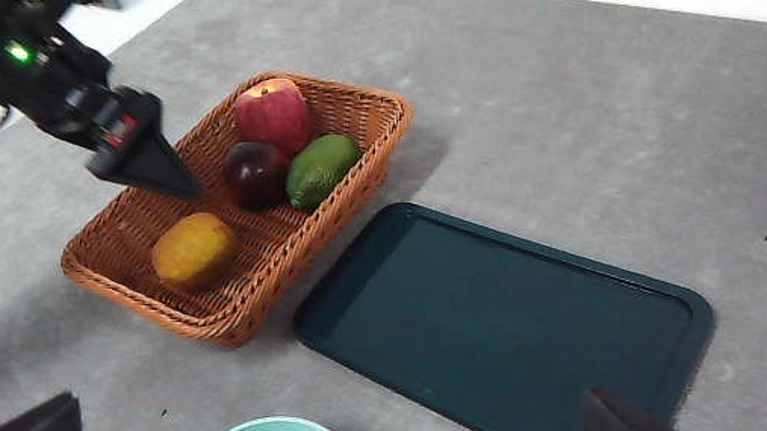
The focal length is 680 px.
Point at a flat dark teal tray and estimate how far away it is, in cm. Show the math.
Location: (504, 331)
Edges: (347, 248), (678, 406)
Size in pixels = sqrt((678 - 347)**2 + (406 - 248)**2) = 367 px
Actual size ~ 27.0 cm
Distance from the camera = focal length * actual size / size in pixels = 680 * 27.0 / 367 = 50.0 cm
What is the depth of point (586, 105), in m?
0.65
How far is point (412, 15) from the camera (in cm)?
82.6
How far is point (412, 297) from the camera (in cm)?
52.7
